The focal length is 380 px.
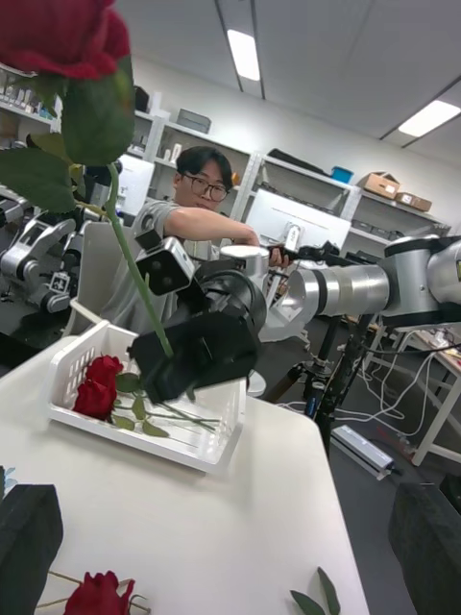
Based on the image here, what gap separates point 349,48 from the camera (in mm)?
3468

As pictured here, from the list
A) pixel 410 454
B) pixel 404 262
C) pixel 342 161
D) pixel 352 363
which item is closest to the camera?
pixel 404 262

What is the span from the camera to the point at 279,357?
11.759 ft

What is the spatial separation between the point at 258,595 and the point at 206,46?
5.303 meters

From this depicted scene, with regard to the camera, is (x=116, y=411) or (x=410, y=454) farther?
(x=410, y=454)

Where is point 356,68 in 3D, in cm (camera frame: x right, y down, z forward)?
(129.6, -241.6, 376.1)

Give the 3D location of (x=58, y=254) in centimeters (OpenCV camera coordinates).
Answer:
(-96.0, -30.3, 211.8)

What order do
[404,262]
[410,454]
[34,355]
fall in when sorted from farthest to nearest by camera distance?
[410,454] > [34,355] > [404,262]

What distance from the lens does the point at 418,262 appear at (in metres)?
0.516

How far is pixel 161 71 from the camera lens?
5.454 m

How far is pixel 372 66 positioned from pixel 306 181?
195.9 centimetres

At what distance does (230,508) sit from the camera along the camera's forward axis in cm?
63.7

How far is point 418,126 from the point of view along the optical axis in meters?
4.435

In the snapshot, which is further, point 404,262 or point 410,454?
point 410,454

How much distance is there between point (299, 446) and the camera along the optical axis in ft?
2.922

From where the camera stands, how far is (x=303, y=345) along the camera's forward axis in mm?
4202

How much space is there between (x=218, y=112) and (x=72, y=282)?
452.1 centimetres

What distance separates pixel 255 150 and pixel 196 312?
5.688 m

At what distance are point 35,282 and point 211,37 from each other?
3.742 meters

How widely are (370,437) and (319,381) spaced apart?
173.5cm

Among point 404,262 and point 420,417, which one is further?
point 420,417

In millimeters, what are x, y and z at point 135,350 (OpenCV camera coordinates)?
(-83, 38, 339)

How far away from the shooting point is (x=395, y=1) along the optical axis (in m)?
2.735
